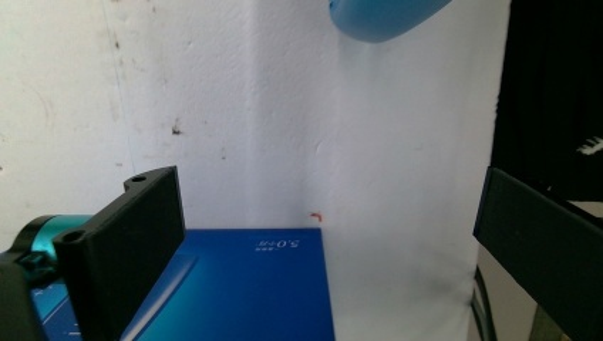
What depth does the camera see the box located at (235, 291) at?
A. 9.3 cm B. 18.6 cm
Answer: B.
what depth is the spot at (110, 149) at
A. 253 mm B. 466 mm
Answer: A.
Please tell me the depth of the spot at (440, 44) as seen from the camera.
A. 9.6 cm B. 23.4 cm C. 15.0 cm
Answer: B.
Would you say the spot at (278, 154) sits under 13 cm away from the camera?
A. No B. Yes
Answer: A.
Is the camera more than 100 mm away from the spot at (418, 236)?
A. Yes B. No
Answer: A.
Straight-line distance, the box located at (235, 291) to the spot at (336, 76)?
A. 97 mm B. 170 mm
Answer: B.
